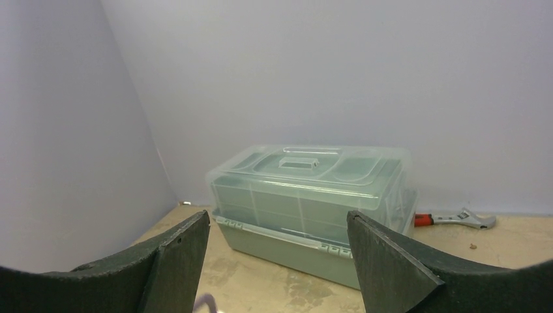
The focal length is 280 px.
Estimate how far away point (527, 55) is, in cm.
51.6
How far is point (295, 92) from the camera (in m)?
0.709
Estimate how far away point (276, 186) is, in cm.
52.0
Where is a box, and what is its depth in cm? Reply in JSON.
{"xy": [287, 189], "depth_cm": 50.6}
